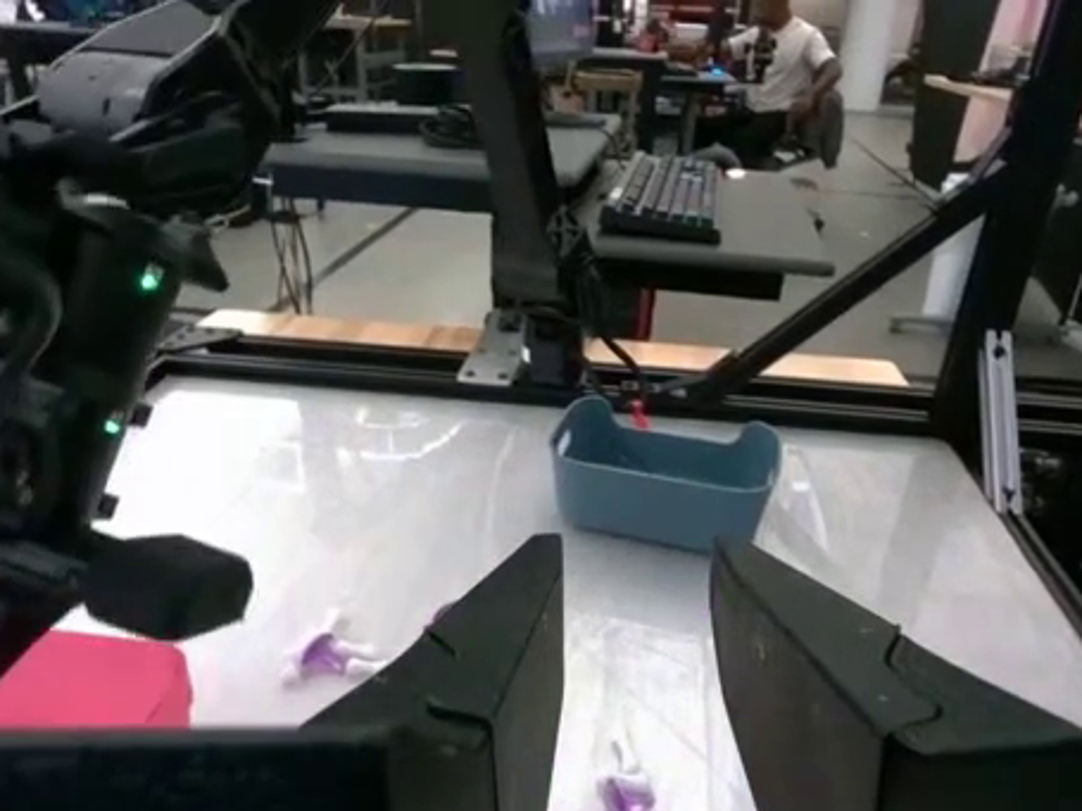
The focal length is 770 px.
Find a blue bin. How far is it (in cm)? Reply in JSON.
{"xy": [667, 488], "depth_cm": 49.5}
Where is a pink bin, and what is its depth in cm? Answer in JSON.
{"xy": [91, 681], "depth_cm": 34.5}
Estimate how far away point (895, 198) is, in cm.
446.1
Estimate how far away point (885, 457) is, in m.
0.65
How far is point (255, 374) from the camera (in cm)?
72.0
